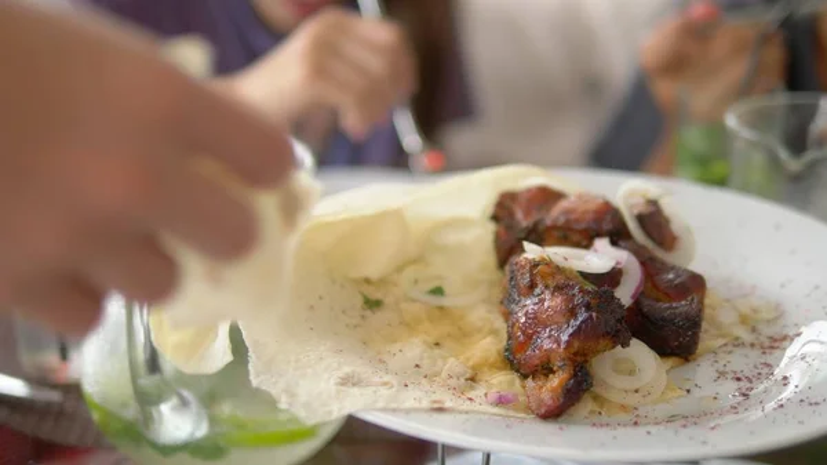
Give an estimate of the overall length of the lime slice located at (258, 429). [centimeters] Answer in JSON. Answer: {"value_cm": 4.4}
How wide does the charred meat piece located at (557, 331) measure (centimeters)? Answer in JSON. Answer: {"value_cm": 5.0}
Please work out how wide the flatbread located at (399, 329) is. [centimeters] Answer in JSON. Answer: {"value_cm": 16.5}
